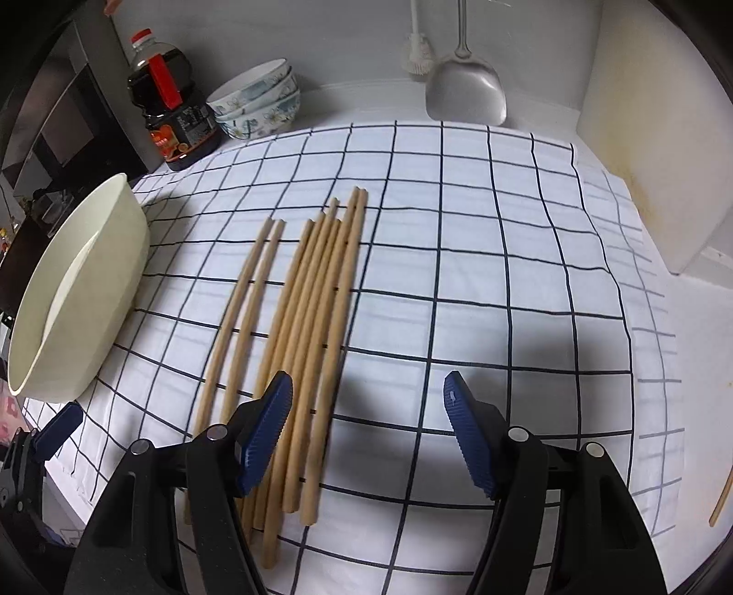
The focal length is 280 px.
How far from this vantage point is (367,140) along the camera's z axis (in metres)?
0.246

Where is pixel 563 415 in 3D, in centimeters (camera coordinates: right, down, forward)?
(11.0, 5.8, 12.3)

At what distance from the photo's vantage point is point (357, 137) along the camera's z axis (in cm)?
24.9

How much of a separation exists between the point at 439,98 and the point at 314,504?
363 mm

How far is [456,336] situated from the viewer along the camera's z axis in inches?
6.15

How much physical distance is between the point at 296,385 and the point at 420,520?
99mm

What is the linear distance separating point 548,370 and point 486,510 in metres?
0.085

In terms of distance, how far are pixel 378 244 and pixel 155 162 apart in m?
0.504

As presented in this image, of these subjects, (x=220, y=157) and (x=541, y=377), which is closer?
(x=541, y=377)

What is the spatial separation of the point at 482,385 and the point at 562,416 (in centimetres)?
5.4

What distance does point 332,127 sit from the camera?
0.847ft

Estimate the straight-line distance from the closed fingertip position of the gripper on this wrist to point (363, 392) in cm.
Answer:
2.0

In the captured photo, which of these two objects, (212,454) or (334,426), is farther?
(334,426)

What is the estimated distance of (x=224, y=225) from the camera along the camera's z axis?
0.230 meters

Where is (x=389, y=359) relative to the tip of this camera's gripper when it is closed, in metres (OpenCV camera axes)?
(0.011, -0.010, 0.026)

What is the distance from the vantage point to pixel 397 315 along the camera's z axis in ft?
0.548

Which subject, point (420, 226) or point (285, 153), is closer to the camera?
point (420, 226)

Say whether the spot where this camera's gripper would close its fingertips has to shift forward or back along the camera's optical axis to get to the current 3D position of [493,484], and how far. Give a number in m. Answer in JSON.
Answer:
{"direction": "back", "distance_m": 0.068}

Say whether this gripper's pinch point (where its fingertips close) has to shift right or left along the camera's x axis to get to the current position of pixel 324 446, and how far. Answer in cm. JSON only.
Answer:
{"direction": "left", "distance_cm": 2.4}

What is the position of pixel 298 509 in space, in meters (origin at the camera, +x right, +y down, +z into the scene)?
(-0.037, 0.104, 0.120)

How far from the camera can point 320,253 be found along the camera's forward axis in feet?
0.632

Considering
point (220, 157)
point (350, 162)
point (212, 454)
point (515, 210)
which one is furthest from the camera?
point (220, 157)

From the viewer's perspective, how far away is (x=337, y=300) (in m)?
0.173

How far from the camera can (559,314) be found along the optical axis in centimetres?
15.0

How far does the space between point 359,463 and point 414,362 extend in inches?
2.47

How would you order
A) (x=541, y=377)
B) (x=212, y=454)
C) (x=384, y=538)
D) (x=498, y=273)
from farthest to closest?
(x=498, y=273) > (x=541, y=377) > (x=384, y=538) > (x=212, y=454)

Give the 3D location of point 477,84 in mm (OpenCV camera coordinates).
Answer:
(117, -245, 212)
